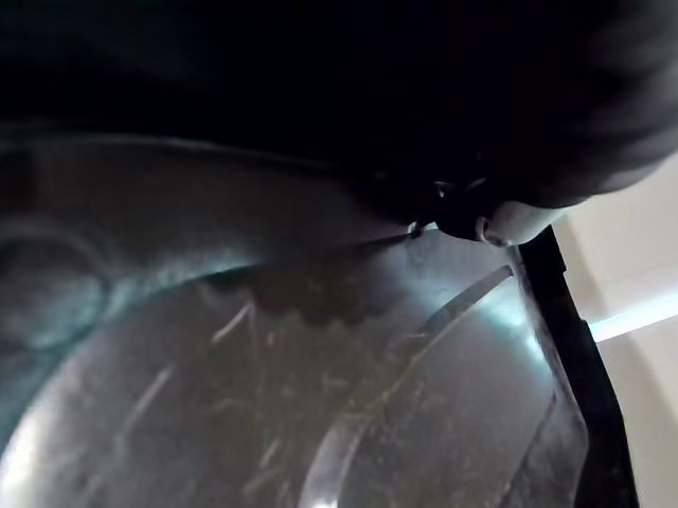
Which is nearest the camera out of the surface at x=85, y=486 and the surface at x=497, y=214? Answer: surface at x=85, y=486
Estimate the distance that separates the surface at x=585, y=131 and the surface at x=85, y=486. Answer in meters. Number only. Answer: 0.099
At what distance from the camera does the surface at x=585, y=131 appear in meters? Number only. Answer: 0.057
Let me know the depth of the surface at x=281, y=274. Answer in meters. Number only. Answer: 0.080
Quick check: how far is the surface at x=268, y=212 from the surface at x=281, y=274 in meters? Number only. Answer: 0.015
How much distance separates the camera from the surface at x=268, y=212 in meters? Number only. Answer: 0.079
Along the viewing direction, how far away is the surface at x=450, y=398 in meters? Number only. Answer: 0.111
